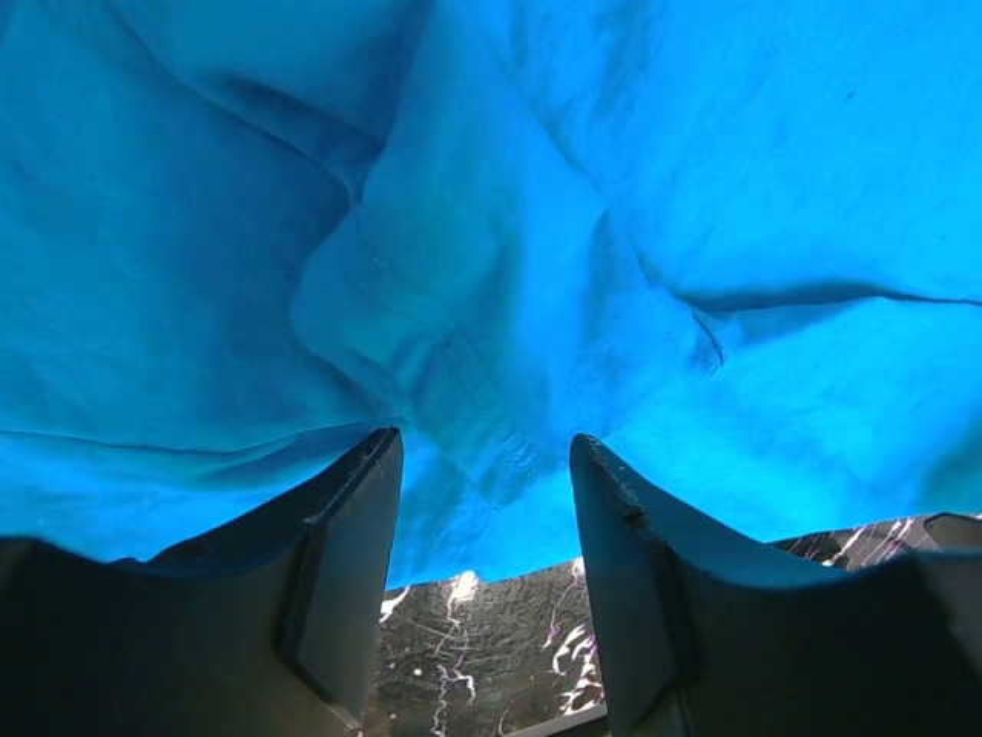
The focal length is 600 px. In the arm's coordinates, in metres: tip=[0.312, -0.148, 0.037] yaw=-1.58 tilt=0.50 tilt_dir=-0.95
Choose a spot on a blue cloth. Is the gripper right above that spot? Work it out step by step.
Blue cloth: at (669, 229)
Spot straight below the gripper: (479, 441)
Error right in the picture ≈ 0.066 m
Error up in the picture ≈ 0.042 m
Picture right, in the arm's axes = (cos(yaw), sin(yaw)) = (cos(-1.58), sin(-1.58)) = (-0.009, -1.000)
Picture up, in the arm's axes = (-sin(yaw), cos(yaw)) = (1.000, -0.009)
Move = error right × picture right + error up × picture up = 0.066 × (-0.009, -1.000) + 0.042 × (1.000, -0.009) = (0.041, -0.066) m
Target = tip + move = (0.312, -0.148) + (0.041, -0.066) = (0.353, -0.214) m
Distance to move = √(0.041² + (-0.066)²) = 0.078 m
Lined up (within 0.02 m)? 0.078 ≥ 0.02, so no
